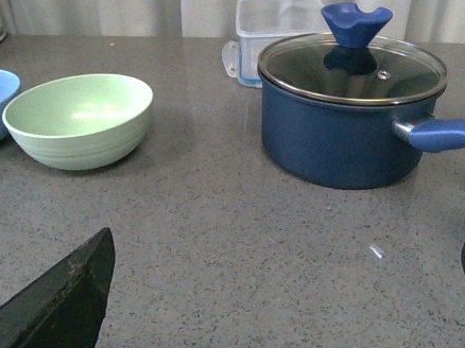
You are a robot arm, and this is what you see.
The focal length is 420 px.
Is the green bowl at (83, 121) beyond where the jaws end up after a 26 cm advance along their pointing direction? Write 1 for yes and 0 for no.
1
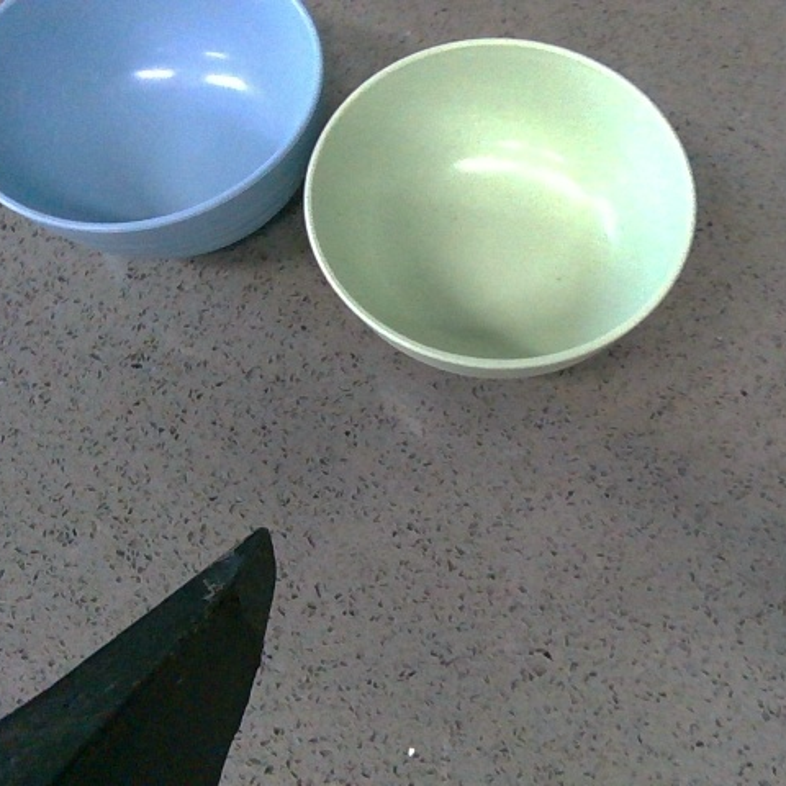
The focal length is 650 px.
Is the green bowl at (500, 189) beyond where the jaws end up after a 40 cm advance along their pointing direction? Write 1 for yes and 0 for no.
0
